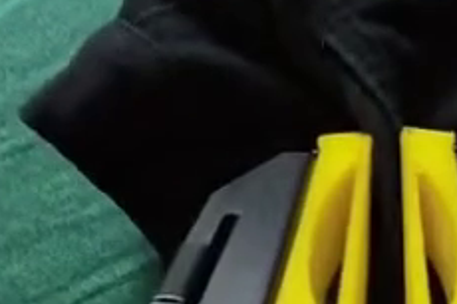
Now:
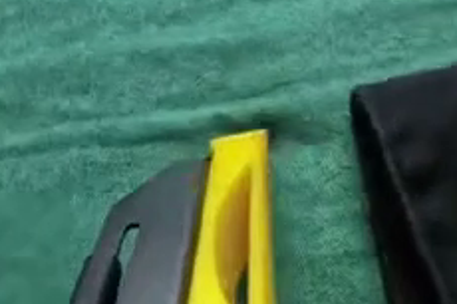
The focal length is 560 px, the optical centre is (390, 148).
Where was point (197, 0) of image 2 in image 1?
[63, 44]
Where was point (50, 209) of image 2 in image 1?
out of view
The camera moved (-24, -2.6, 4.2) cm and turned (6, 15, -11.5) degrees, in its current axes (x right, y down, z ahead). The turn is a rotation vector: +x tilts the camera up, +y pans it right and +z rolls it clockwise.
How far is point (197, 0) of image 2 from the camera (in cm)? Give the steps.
Match in image 1: (63, 44)
Lens distortion: too large to triangulate
Depth by eye ≈ 29.5 cm
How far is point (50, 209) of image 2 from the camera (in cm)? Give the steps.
Match in image 1: out of view, so can't triangulate
Depth by eye ≈ 24.1 cm
